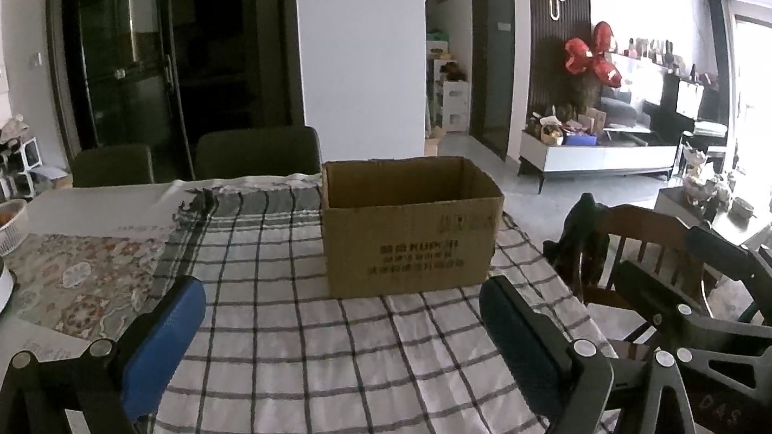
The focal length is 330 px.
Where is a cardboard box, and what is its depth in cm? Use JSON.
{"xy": [409, 227], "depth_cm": 39.8}
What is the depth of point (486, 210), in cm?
39.2
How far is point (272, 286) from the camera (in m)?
0.482
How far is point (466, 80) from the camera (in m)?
3.509
